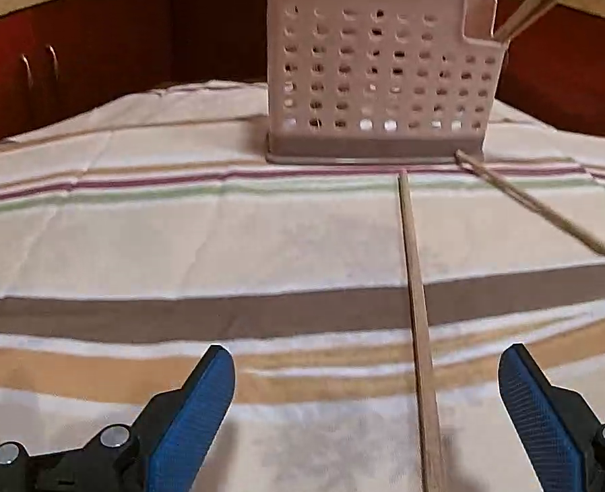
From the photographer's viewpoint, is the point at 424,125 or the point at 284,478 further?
the point at 424,125

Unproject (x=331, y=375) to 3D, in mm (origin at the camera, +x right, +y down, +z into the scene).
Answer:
(12, 56, 173)

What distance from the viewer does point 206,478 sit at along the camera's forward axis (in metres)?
0.136

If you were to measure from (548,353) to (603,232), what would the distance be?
0.142 meters

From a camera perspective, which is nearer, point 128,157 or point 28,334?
point 28,334

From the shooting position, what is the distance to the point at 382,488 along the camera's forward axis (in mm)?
131

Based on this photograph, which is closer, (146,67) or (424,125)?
(424,125)

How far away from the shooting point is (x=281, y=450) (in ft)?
0.479

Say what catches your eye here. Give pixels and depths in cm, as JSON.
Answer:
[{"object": "striped tablecloth", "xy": [112, 241], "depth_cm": 24.9}, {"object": "kitchen counter", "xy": [591, 5], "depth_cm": 47.4}, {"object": "pink perforated utensil holder", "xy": [378, 76], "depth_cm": 28.1}]

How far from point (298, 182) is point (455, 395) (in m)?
0.190

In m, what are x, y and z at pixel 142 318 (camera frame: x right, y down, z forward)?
(-0.083, 0.036, 0.200)

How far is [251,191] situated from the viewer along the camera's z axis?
292 millimetres

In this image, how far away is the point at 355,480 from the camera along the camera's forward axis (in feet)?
0.444

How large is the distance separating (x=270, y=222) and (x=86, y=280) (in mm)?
121

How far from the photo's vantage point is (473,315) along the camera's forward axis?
197mm

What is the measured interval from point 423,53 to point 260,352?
0.233 m

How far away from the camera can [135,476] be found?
2.83 inches

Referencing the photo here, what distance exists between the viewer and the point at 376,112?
0.299 m
